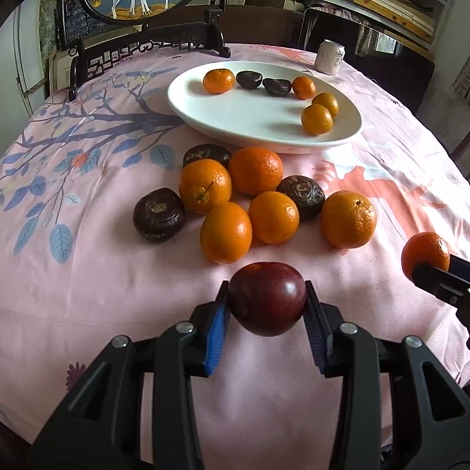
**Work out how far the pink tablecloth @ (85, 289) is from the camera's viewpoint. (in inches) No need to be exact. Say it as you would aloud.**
five inches

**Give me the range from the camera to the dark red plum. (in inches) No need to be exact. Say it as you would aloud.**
four inches

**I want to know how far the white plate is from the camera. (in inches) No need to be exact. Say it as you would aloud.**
nine inches

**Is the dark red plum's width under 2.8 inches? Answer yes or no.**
yes

